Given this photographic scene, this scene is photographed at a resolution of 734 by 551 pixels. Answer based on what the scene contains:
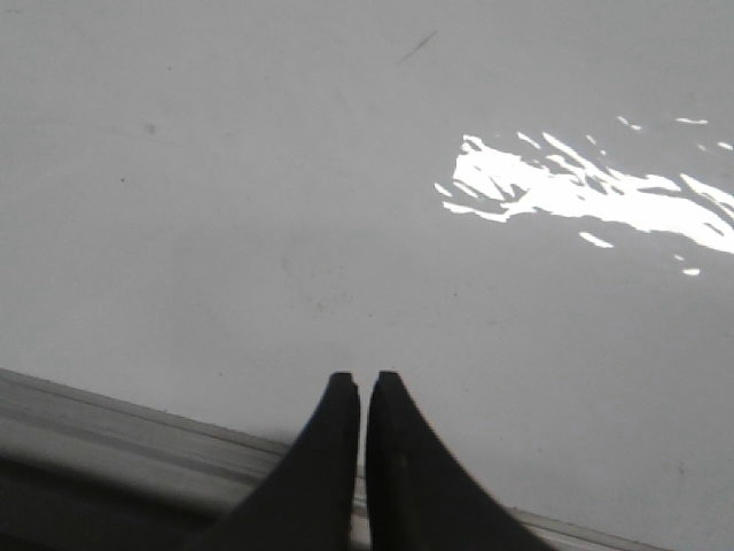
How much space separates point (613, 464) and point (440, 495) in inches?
4.17

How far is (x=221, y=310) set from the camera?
0.559 feet

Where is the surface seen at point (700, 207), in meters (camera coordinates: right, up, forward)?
(0.102, 0.014, 0.176)

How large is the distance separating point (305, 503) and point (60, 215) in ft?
0.484

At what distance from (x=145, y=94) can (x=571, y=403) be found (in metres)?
0.165

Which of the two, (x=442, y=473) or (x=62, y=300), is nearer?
(x=442, y=473)

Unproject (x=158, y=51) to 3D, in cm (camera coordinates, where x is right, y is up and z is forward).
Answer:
(-7.0, 6.8, 19.1)

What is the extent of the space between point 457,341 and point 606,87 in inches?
3.85

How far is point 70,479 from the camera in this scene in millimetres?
140

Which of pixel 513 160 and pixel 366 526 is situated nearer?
pixel 366 526

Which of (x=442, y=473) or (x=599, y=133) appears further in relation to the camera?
(x=599, y=133)

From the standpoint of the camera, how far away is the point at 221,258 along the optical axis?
0.572 feet

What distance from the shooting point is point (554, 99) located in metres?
0.185

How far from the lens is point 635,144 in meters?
0.182

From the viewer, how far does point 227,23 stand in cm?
19.4

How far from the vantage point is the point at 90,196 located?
180 millimetres

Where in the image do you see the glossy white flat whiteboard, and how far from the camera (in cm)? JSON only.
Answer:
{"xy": [229, 208], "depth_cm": 17.8}

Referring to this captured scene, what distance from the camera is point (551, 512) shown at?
0.496ft
